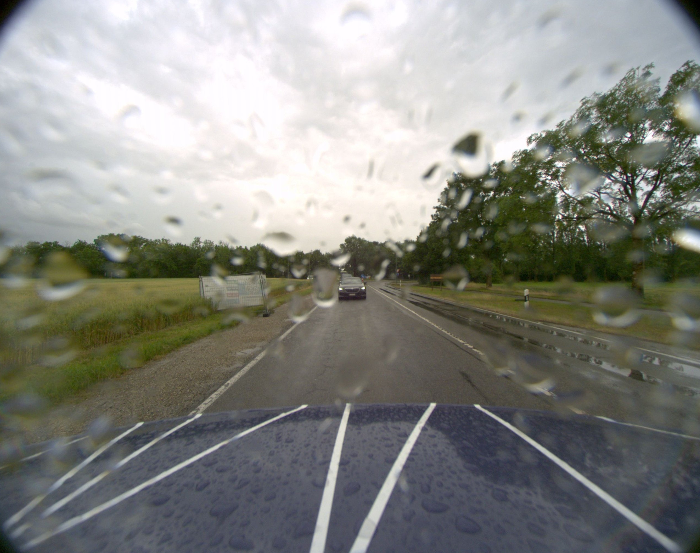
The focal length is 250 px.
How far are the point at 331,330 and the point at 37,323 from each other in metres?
7.27

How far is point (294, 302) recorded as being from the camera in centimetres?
1786

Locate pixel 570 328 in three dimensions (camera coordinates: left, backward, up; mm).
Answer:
(-7032, -7941, -1652)

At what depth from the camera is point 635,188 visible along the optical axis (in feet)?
46.3

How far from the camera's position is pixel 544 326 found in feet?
27.7

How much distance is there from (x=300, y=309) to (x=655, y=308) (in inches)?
737

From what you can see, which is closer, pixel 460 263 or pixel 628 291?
pixel 628 291

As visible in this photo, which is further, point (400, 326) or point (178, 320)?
point (178, 320)

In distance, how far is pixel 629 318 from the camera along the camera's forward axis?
33.3 ft

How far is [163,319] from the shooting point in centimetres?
924

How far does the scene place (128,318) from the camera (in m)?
7.78

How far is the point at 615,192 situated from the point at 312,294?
24.6 meters

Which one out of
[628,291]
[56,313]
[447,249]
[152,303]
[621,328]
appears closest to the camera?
[56,313]

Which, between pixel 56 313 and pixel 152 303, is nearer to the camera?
pixel 56 313

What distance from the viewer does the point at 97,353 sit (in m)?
6.48

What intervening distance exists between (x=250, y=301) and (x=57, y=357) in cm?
820

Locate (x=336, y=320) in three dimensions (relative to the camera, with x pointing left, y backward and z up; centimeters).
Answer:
(49, -947, -167)

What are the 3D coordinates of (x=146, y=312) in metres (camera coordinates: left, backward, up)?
(7.11, -8.73, -1.26)

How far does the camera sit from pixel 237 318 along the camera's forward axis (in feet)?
35.6

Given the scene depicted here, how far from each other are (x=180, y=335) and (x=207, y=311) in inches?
154

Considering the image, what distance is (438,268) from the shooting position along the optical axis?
1479 inches

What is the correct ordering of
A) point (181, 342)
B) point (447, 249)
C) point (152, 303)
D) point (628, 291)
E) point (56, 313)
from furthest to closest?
point (447, 249)
point (628, 291)
point (152, 303)
point (56, 313)
point (181, 342)

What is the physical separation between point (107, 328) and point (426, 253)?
39168 mm
